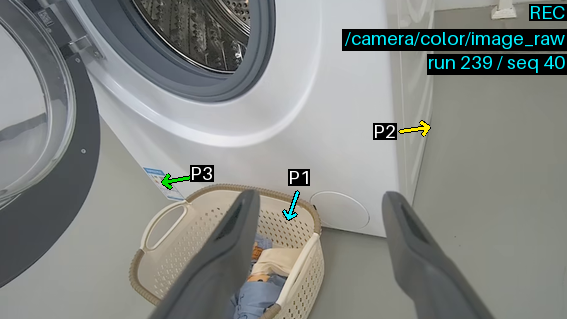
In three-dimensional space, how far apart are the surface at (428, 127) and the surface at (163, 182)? about 59.4 cm
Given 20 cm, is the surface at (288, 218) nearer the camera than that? no
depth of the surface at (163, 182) about 70.5 cm
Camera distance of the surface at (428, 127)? about 67.5 cm
